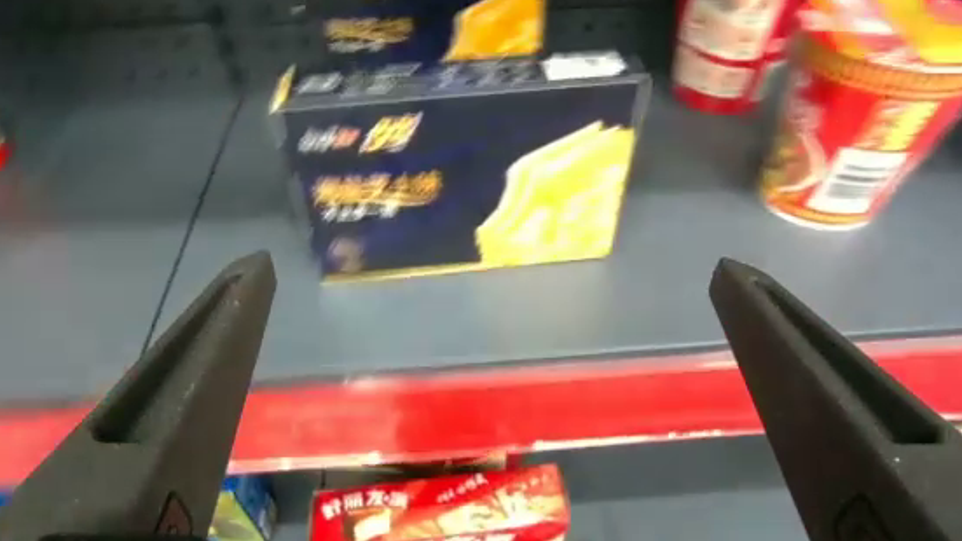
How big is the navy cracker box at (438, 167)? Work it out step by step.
Actual size ≈ 16.9 cm
Edges: (292, 176), (630, 156)
Apparent size = √((630 - 292)² + (176 - 156)²) = 339 px
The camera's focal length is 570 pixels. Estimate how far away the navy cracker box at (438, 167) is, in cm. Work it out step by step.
Depth = focal length · actual size / apparent size = 570 · 16.9 / 339 = 28.4 cm
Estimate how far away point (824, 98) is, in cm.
28.9
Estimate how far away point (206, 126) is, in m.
0.438
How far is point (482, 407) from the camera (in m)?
0.278
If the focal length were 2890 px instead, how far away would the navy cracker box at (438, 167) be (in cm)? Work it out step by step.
Depth = focal length · actual size / apparent size = 2890 · 16.9 / 339 = 144.1 cm
